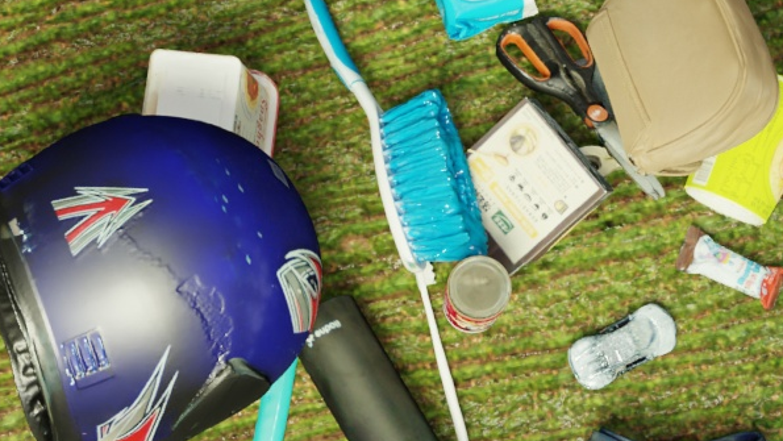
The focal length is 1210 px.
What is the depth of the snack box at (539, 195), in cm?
108.7
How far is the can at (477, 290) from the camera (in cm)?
103.8
